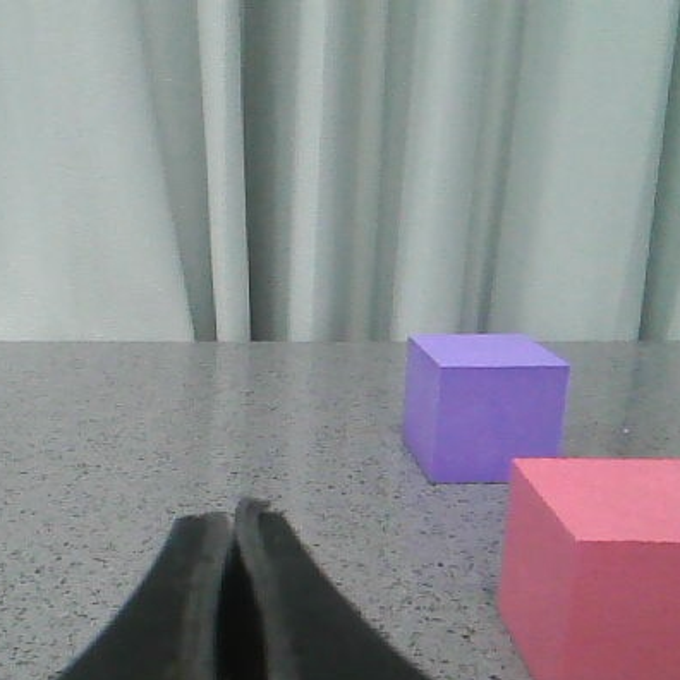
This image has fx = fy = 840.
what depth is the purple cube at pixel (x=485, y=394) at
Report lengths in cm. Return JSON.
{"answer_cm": 39.7}
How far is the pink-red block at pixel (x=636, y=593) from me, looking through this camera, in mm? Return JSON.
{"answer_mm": 239}
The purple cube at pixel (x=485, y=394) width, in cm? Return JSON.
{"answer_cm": 8.0}
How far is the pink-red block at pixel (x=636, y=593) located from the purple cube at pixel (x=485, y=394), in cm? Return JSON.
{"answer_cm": 16.6}
